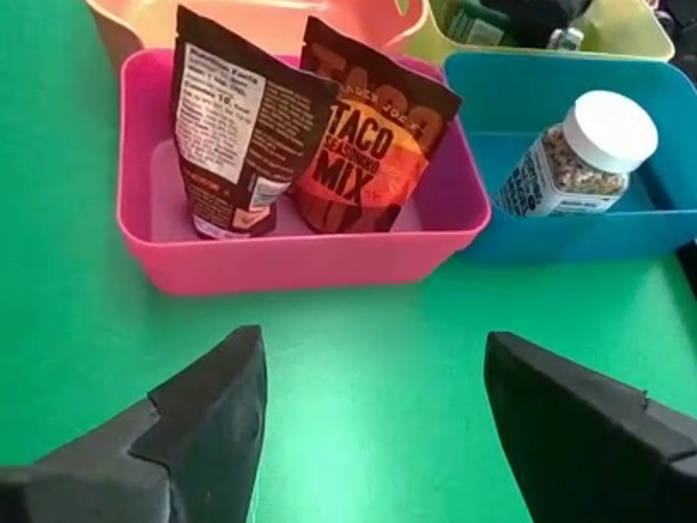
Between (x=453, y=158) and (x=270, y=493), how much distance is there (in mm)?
202

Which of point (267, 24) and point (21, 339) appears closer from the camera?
point (21, 339)

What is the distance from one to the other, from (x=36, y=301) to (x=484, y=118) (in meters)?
0.309

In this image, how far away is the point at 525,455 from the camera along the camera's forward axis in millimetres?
90

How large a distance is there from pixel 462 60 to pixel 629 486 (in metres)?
0.325

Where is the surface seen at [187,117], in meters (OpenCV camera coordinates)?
(-0.080, -0.071, 0.271)

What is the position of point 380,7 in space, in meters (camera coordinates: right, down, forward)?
(0.023, -0.189, 0.410)

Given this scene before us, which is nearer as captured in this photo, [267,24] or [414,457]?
[414,457]

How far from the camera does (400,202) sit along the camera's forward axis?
11.93 inches

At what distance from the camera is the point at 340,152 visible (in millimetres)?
290

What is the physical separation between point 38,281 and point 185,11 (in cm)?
16.1

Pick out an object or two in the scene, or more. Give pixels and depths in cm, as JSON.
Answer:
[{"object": "teal tray", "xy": [631, 221], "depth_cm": 32.2}, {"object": "white-capped jar", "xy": [586, 152], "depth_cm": 27.8}, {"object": "pink tray", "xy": [287, 255], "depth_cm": 27.1}]

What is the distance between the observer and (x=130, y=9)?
0.390 meters

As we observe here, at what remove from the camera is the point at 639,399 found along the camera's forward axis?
0.076 metres

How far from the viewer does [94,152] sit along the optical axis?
33.5cm

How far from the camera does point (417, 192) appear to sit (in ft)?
1.169

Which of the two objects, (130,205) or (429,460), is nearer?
(130,205)

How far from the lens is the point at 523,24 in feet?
1.203
